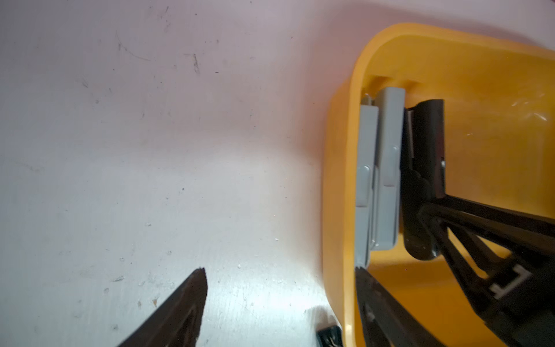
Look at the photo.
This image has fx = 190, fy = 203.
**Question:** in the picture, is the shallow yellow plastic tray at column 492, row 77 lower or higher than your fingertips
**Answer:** Higher

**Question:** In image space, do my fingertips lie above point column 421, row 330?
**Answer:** Yes

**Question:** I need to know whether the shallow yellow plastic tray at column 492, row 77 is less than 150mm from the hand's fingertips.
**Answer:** No

